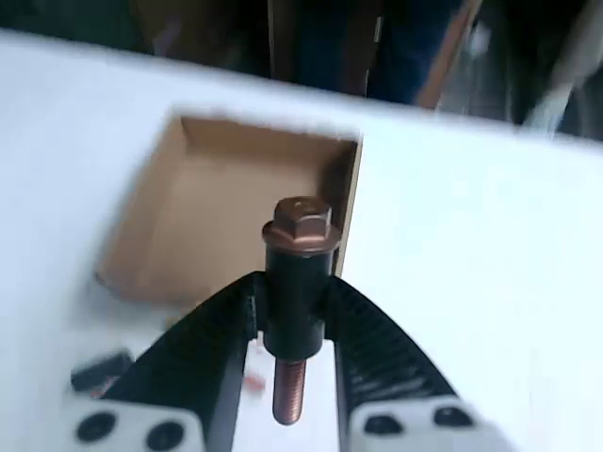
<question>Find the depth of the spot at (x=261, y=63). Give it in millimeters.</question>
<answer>The spot at (x=261, y=63) sits about 1281 millimeters away.</answer>
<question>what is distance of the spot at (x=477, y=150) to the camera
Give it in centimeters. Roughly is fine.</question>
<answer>Somewhere near 38 centimeters.</answer>
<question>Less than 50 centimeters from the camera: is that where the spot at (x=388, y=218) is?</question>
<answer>Yes.</answer>
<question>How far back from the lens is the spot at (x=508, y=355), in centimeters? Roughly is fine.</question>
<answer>29 centimeters from the camera.</answer>
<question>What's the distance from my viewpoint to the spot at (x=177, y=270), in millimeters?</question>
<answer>Somewhere near 312 millimeters.</answer>
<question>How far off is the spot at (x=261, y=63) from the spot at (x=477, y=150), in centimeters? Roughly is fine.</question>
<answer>Best guess: 104 centimeters.</answer>
